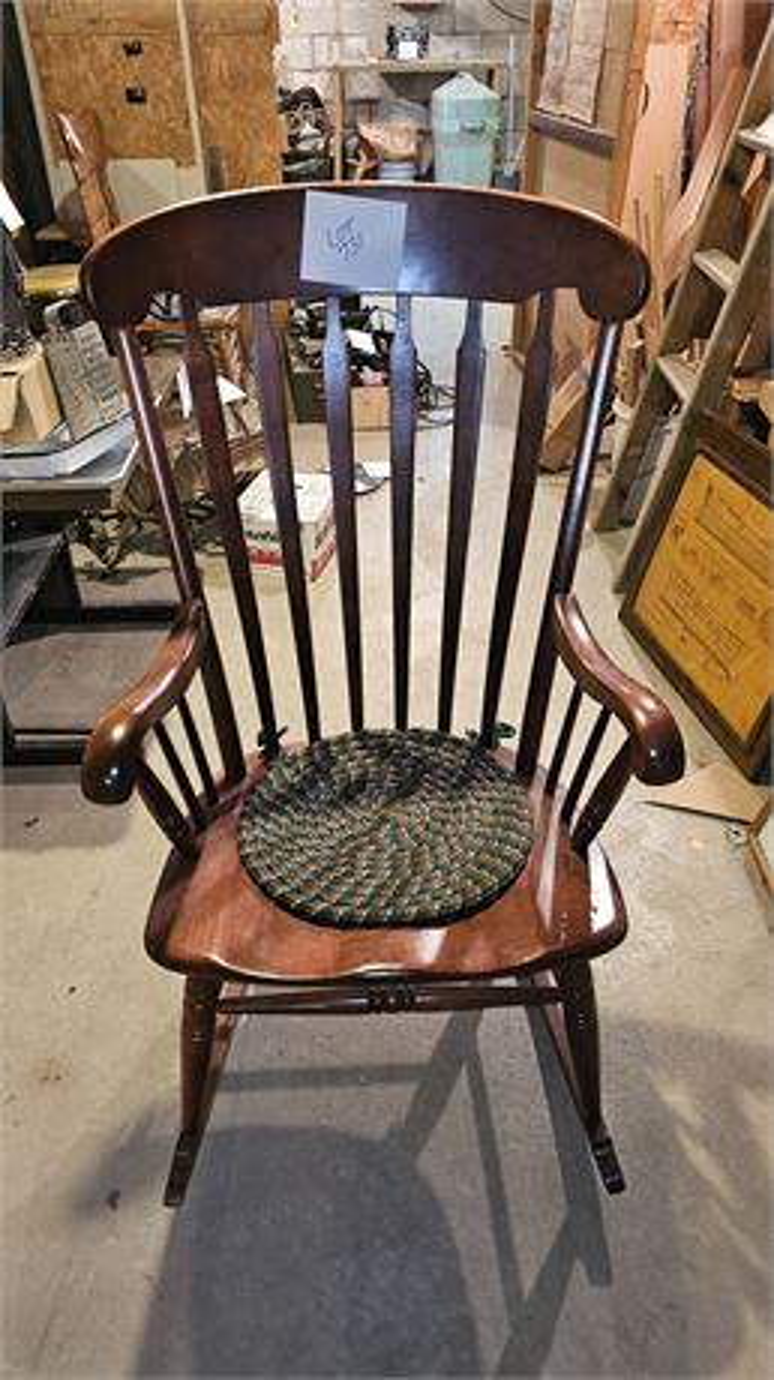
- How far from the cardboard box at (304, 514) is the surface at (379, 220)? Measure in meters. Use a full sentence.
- Going straight from the surface at (379, 220) to the cardboard box at (304, 514) covers 1.49m.
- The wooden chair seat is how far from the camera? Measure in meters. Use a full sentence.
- In this image, the depth of the wooden chair seat is roughly 1.18m.
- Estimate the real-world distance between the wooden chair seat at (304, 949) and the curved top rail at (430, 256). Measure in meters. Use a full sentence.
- Taking depth into account, the wooden chair seat at (304, 949) and the curved top rail at (430, 256) are 0.80m apart.
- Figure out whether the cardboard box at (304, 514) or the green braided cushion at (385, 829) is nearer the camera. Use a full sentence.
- When the green braided cushion at (385, 829) and the cardboard box at (304, 514) are compared by distance to the camera, the closer is the green braided cushion.
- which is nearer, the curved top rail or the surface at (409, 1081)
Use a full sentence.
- In the comparison between the curved top rail and the surface at (409, 1081), the closer to the camera is the curved top rail.
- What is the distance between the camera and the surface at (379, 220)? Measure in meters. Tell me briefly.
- From the lens, the surface at (379, 220) is about 1.28m away.
